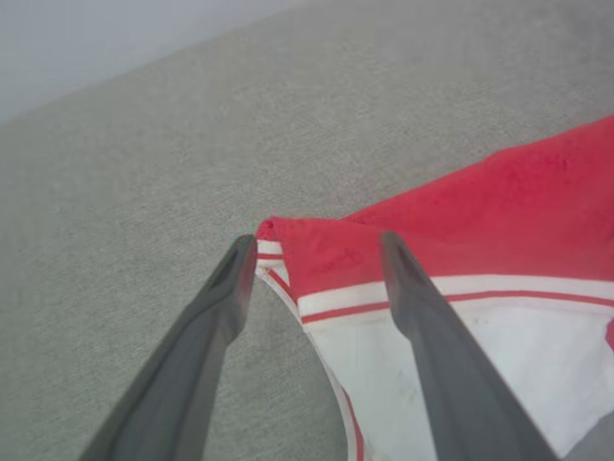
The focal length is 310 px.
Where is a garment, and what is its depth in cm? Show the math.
Location: (574, 237)
Edges: (494, 154), (582, 436)
Span in pixels = sqrt((582 - 494)^2 + (436 - 154)^2) = 295 px
Actual span ≈ 17.9 cm
Depth = focal length * actual span / span in pixels = 310 * 17.9 / 295 = 18.8 cm
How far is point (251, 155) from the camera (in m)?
0.244
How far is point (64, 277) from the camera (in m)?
0.209
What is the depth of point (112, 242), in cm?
21.8
